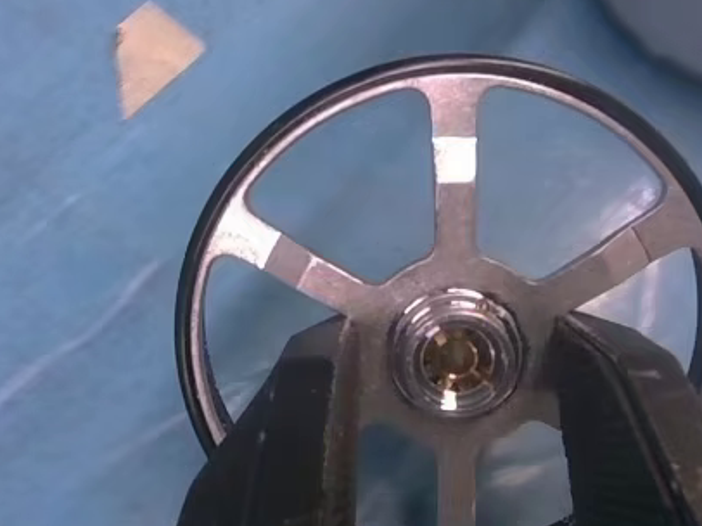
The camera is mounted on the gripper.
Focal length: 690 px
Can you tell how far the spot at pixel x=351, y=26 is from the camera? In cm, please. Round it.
about 19 centimetres

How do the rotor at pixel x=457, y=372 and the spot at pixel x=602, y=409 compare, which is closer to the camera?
the spot at pixel x=602, y=409

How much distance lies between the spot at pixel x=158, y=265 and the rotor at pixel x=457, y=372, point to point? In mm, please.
about 89 millimetres

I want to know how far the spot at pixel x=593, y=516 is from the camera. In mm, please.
about 76 millimetres

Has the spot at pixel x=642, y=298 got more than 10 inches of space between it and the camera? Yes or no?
no

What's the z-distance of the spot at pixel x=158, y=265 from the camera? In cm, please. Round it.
about 16 centimetres

